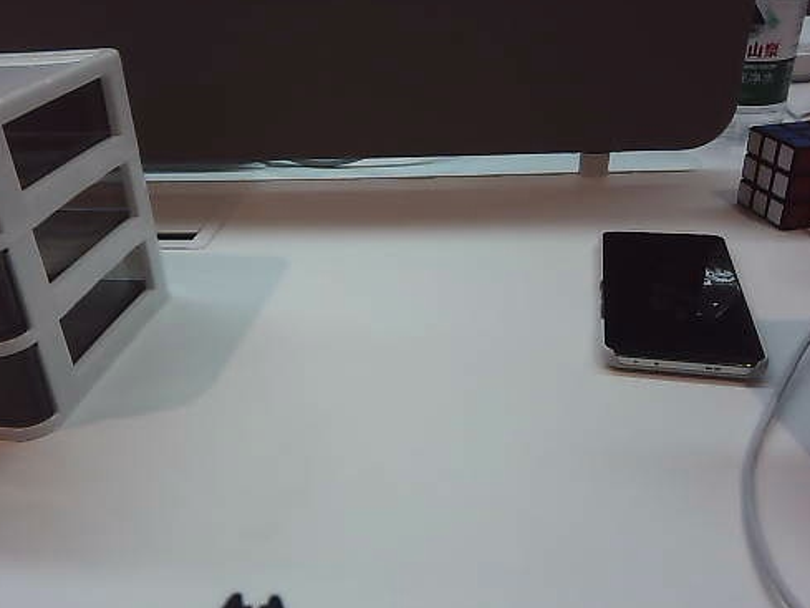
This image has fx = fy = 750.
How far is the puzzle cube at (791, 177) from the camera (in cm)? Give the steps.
Real size ≈ 7.4 cm
Edges: (791, 121), (791, 229)
Apparent size = 229 - 121 = 108 px
Distance = focal length * real size / apparent size = 750 * 7.4 / 108 = 51.4 cm
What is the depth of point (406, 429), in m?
0.36
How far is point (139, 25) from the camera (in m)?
0.61
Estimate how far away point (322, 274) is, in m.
0.52
